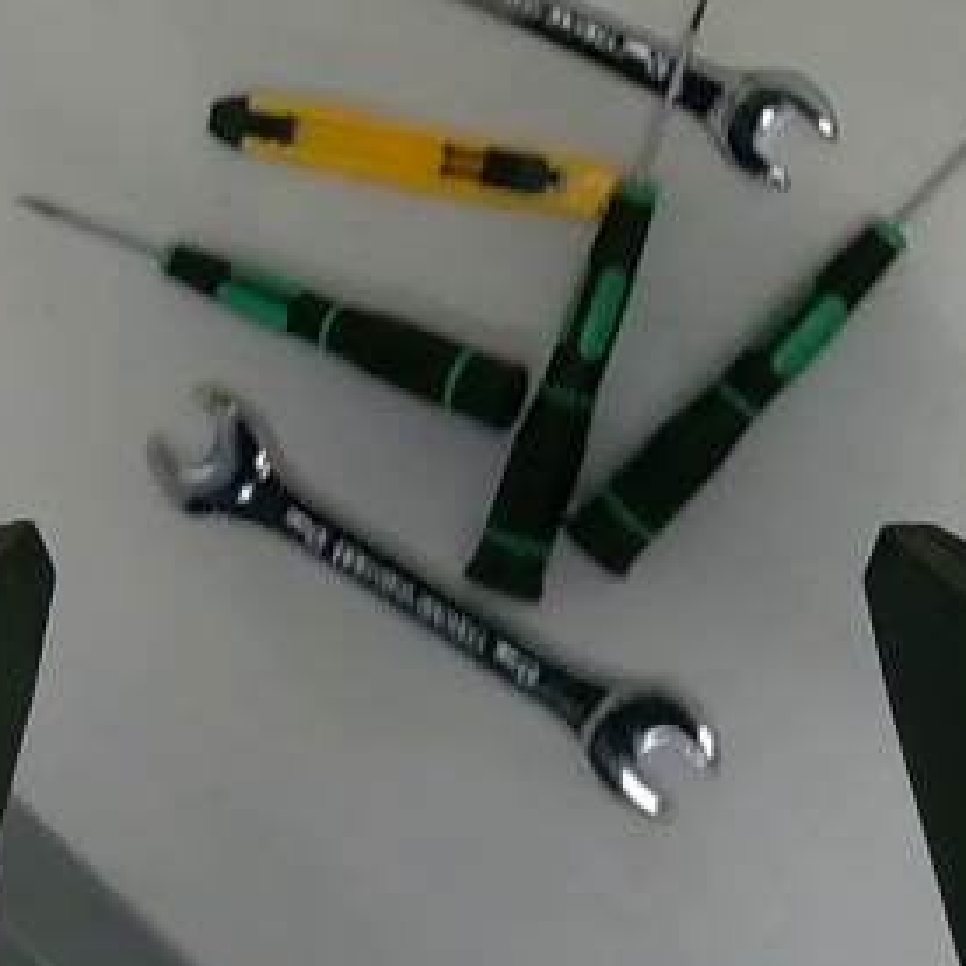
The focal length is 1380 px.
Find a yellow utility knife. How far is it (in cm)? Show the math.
Location: (271, 124)
Endpoints: (211, 113), (612, 195)
Size in the image = sqrt((612 - 211)^2 + (195 - 113)^2) = 409 px
Physical size: about 10.2 cm
Distance from the camera = focal length * physical size / size in the image = 1380 * 10.2 / 409 = 34.4 cm
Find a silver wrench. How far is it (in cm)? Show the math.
Location: (621, 719)
Endpoints: (208, 454), (653, 752)
Size in the image = sqrt((653 - 208)^2 + (752 - 454)^2) = 536 px
Physical size: about 12.9 cm
Distance from the camera = focal length * physical size / size in the image = 1380 * 12.9 / 536 = 33.2 cm
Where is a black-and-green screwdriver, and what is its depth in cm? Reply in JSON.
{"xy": [684, 453], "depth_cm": 30.4}
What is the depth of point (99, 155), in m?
0.358
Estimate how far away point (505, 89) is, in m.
0.327
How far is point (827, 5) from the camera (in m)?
0.306
